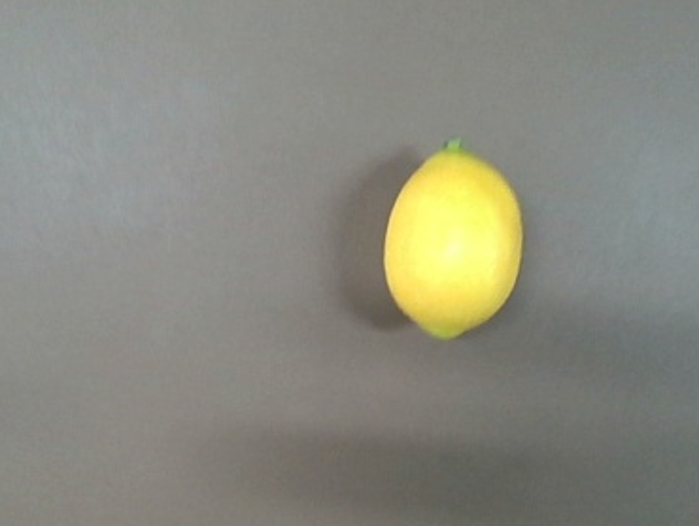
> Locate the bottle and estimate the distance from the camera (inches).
There isn't a bottle in this view.
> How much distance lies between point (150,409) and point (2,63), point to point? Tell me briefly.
Around 7.6 inches.
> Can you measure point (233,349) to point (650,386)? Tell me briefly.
They're about 8.8 inches apart.
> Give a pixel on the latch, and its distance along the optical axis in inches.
I can't spot any latch.
